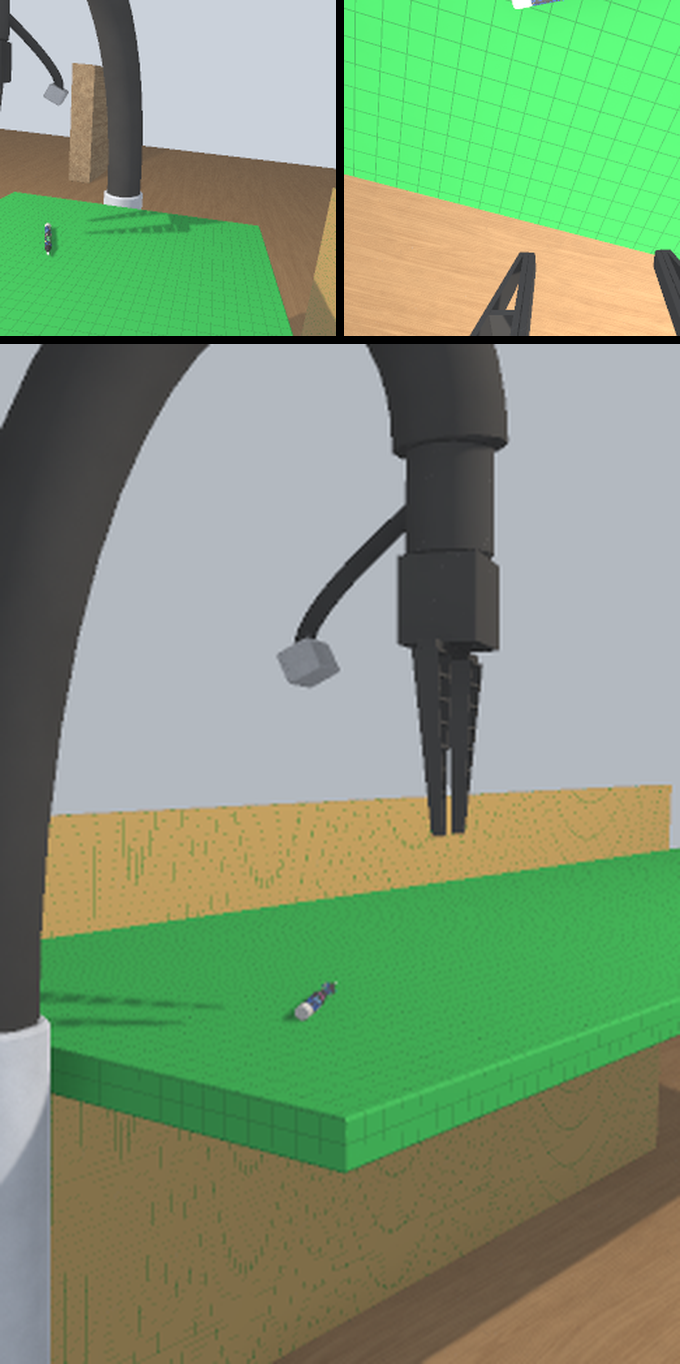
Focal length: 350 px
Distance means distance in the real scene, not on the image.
line length pixel [510, 99] to pixel [632, 46]	3.5 inches
sensor-to-pixel [598, 130] distance	9.5 inches
pixel [632, 46] or pixel [510, 99] in front	pixel [632, 46]
depth of pixel [372, 51]	9.6 inches
distance from camera to pixel [576, 33]	8.4 inches
3D dist pixel [347, 37] to pixel [598, 130]	7.0 inches
pixel [347, 37] range from camera	9.5 inches
distance from pixel [372, 51] to pixel [576, 33]	5.3 inches
